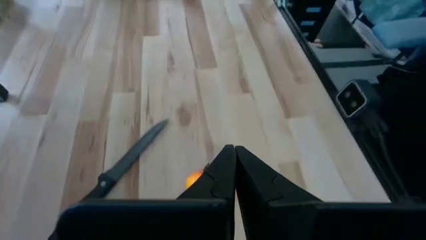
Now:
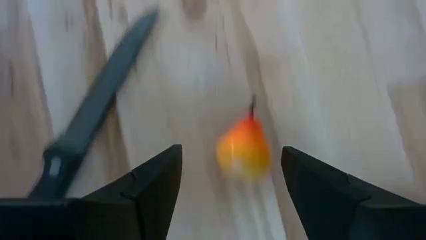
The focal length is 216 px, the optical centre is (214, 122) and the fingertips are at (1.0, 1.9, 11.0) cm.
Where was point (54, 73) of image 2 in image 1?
[112, 143]
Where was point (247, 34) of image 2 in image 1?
[208, 134]
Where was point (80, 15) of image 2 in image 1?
[132, 119]
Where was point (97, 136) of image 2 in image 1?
[125, 174]
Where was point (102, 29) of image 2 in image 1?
[140, 126]
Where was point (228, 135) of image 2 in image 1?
[191, 176]
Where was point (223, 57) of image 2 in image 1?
[195, 143]
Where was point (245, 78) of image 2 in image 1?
[205, 154]
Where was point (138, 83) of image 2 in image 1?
[151, 151]
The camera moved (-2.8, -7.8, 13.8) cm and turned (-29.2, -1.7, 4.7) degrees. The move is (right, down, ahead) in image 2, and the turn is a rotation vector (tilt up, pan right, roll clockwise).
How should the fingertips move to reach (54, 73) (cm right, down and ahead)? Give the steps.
Match in image 1: (112, 143)
Lens distortion: small
With the camera's turn undone = (112, 143) rotated by (29.2, 1.7, -4.7) degrees = (110, 37)
Shift in x = 110 - 54 = 56 px
Pixels from centre = 110 - 214 = -104 px
Depth = (focal length * move right - pixels from centre * move ahead) / shift = (216 * (-2.8) - (-104) * 13.8) / 56 = (-604.8 - (-1435.2)) / 56 = 830.4 / 56 = 14.8 cm
Right of the camera ≈ -11.1 cm
Down from the camera ≈ -3.4 cm
From the fingertips = (right, down, depth) - fingertips = (-11.1, -3.4, 14.8) - (1.0, 1.9, 11.0) = (-12.1, -5.3, 3.8) cm
If I closed now, would that point be between the fingertips? no
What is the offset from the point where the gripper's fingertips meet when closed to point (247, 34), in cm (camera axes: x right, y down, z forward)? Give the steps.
Match in image 1: (208, 134)
Lens distortion: small
With the camera's turn undone = (208, 134) rotated by (29.2, 1.7, -4.7) degrees = (210, 17)
Shift in x = 210 - 247 = -37 px
Pixels from centre = 210 - 214 = -4 px
Depth = (focal length * move right - pixels from centre * move ahead) / shift = (216 * (-2.8) - (-4) * 13.8) / (-37) = (-604.8 - (-55.2)) / (-37) = -549.6 / (-37) = 14.9 cm
Right of the camera = (x - centre x) * depth / focal length = (247 - 214) * 14.9 / 216 = 2.3 cm
Down from the camera = (y - centre y) * depth / focal length = (34 - 122) * 14.9 / 216 = -6.1 cm
From the fingertips = (right, down, depth) - fingertips = (2.3, -6.1, 14.9) - (1.0, 1.9, 11.0) = (1.3, -8.0, 3.9) cm
If I closed now, would that point be between the fingertips? no
